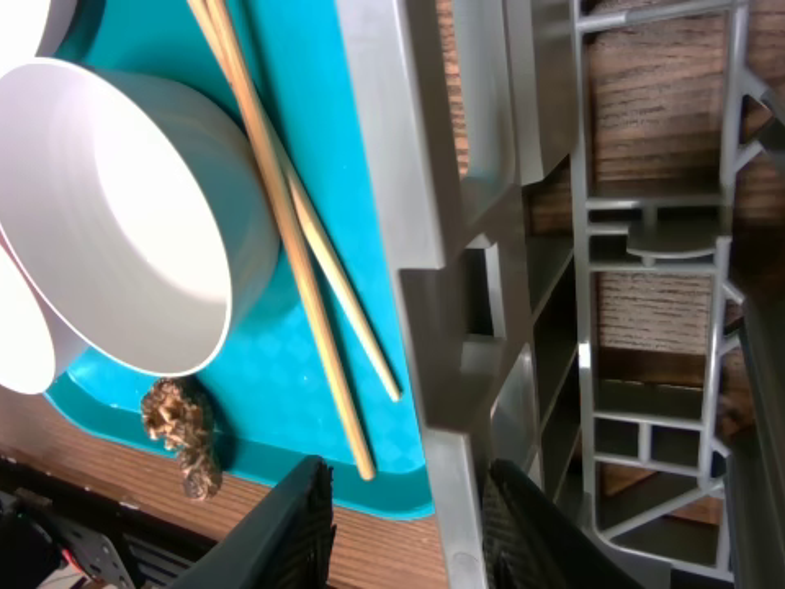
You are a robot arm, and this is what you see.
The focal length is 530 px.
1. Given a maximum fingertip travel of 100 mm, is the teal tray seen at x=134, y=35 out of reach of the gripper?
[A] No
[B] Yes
[B]
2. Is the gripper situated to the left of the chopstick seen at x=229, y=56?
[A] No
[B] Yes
[A]
